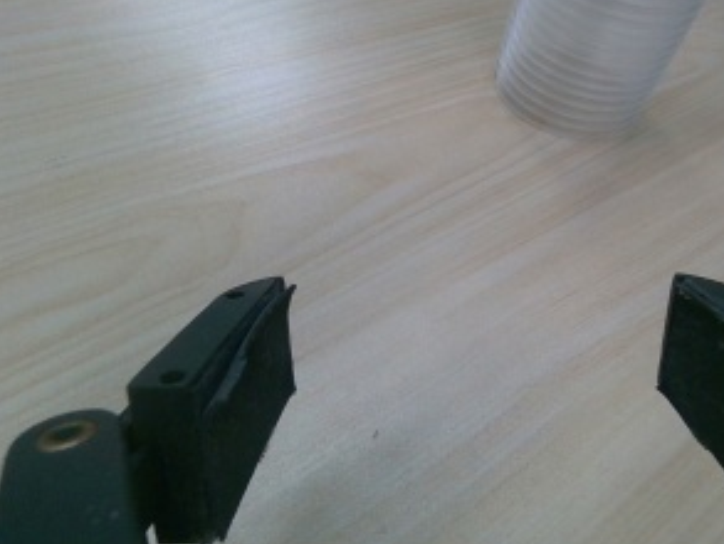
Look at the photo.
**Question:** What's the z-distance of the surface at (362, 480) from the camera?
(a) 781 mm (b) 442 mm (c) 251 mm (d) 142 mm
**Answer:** d

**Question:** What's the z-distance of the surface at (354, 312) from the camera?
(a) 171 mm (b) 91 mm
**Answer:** a

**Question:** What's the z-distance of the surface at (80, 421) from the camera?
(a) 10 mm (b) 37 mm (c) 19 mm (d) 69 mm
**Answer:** d

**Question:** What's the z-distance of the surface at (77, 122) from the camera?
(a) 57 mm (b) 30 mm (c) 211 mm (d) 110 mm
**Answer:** c

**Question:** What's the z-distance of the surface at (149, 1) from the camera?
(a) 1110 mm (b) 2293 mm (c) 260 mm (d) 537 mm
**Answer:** c

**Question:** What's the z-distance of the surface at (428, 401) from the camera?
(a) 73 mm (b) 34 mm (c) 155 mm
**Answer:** c

